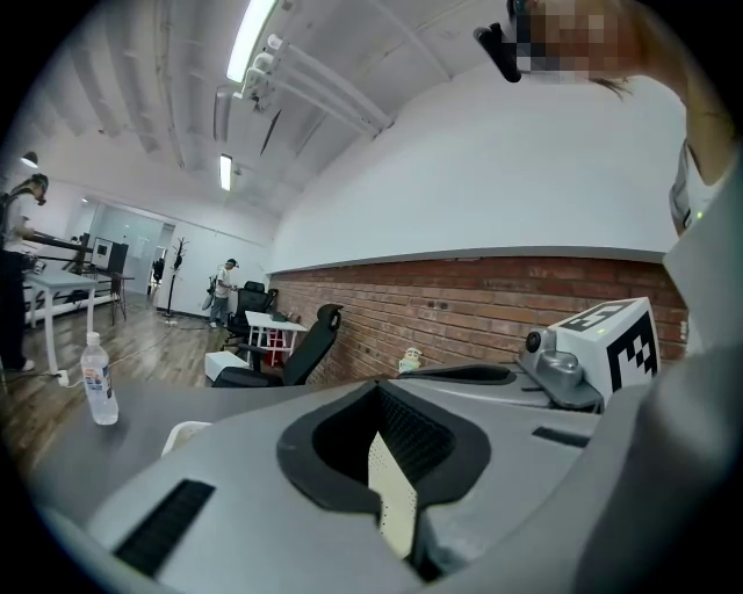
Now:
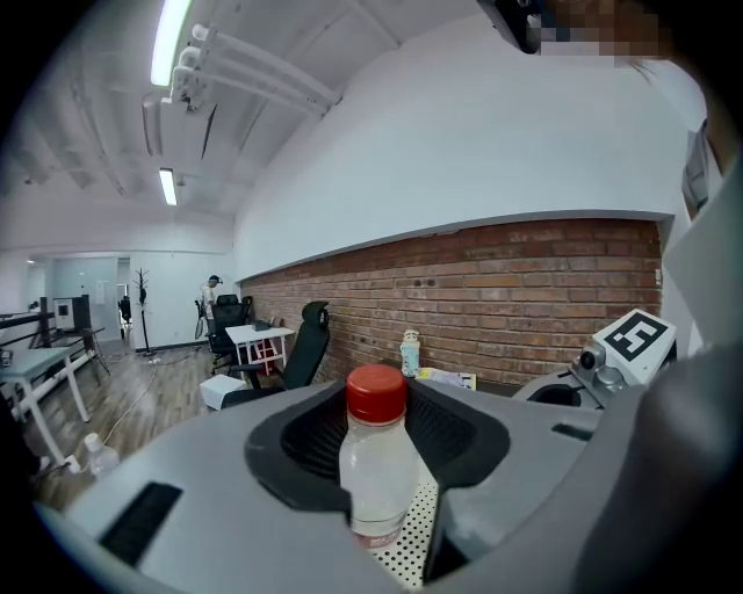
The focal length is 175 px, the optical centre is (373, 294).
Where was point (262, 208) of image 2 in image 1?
[306, 211]
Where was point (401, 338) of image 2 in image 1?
[403, 355]
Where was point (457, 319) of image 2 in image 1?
[463, 347]
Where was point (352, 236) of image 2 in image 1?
[378, 249]
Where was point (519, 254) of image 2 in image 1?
[536, 290]
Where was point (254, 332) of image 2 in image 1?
[271, 321]
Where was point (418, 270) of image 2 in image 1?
[434, 292]
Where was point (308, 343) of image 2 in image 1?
[314, 342]
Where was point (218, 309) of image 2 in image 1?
[245, 293]
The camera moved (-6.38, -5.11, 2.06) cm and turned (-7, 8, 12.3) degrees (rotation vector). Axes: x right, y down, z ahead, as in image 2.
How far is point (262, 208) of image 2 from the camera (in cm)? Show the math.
In image 1: (306, 211)
Lens distortion: too large to triangulate
Estimated depth: about 206.0 cm
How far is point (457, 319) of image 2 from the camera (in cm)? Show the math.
In image 1: (463, 347)
Lens distortion: too large to triangulate
Estimated depth: about 75.9 cm
